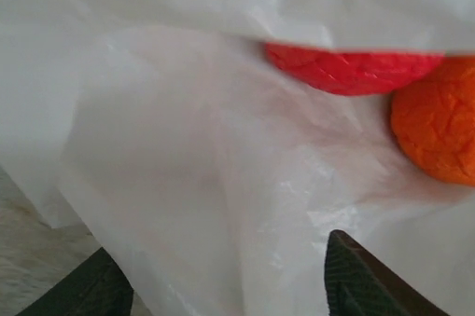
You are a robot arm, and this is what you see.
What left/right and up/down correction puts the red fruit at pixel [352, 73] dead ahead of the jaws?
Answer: 4.2 cm to the right, 3.2 cm up
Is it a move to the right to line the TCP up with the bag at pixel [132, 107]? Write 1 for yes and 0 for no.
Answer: 0
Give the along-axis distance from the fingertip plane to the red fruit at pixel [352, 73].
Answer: ~5.0 cm
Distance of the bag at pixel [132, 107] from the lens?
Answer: ~11.6 cm
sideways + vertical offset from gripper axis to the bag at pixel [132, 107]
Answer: 3.1 cm to the left, 2.5 cm up
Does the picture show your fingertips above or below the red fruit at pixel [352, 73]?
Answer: below
